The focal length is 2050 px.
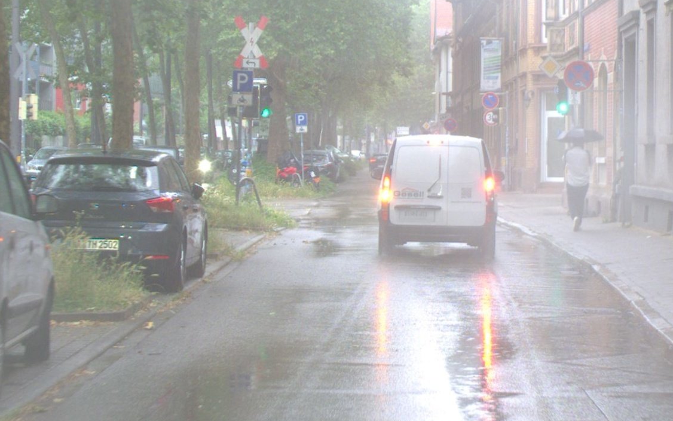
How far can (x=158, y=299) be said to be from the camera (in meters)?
18.7

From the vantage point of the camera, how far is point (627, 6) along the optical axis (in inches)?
1701

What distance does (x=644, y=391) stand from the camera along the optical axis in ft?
43.3

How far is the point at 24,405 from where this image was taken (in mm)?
11928

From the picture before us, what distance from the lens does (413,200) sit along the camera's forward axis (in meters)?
29.5

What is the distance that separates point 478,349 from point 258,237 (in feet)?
17.9

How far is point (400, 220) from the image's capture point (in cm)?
2926

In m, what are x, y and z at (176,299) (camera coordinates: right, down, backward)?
(-1.55, 0.86, -19.91)

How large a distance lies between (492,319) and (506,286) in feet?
1.72

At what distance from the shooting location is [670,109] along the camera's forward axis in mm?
36642

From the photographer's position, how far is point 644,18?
38985 mm

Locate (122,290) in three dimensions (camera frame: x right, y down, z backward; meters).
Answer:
(-1.84, 0.69, -17.71)

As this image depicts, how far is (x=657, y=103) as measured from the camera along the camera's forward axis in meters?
37.9

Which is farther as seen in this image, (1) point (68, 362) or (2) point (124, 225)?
(2) point (124, 225)

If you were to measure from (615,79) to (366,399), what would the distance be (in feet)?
111

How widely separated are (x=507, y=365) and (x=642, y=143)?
11962 mm

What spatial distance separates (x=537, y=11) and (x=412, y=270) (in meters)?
45.2

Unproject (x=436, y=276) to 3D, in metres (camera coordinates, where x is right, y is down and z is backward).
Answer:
(1.45, 0.95, -29.58)

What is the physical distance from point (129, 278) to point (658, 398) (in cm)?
668
